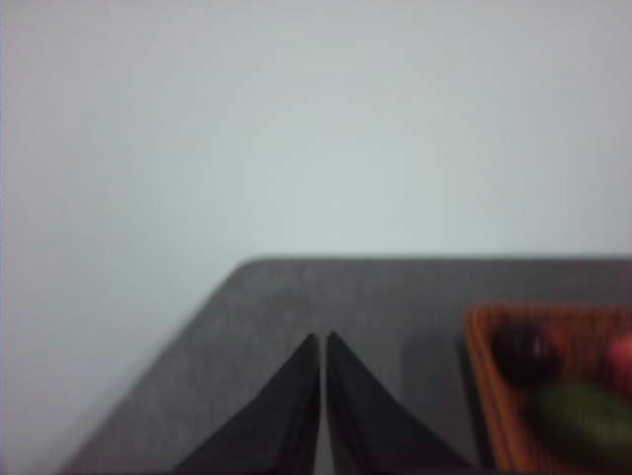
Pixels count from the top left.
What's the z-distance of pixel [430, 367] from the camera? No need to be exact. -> About 48 centimetres.
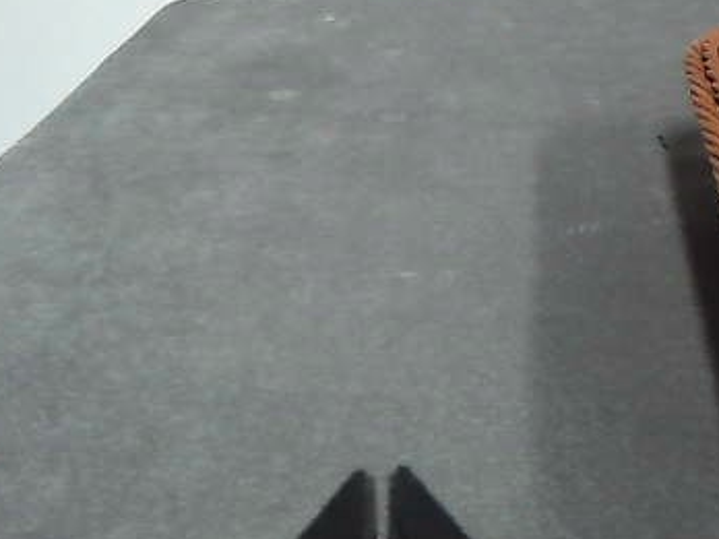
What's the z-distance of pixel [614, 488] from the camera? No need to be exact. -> About 27 centimetres.
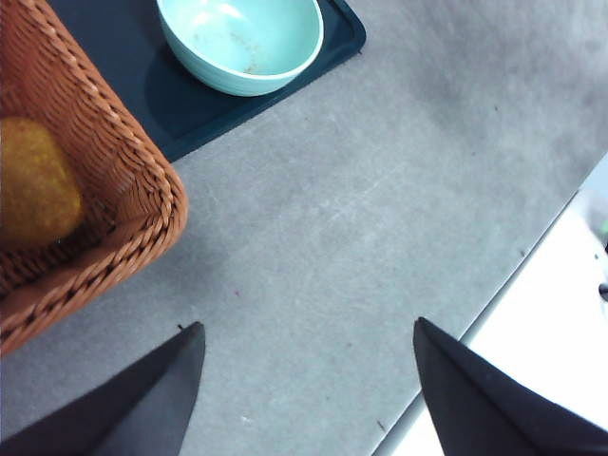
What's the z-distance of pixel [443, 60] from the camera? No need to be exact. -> About 46 centimetres.
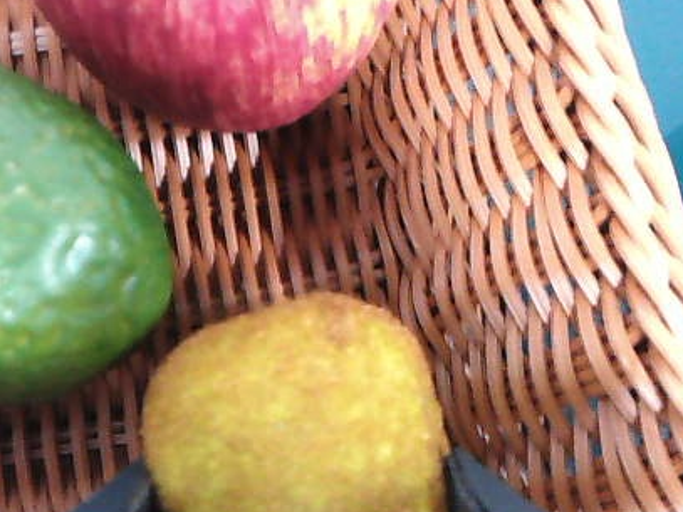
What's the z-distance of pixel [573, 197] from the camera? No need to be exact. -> About 13 centimetres.
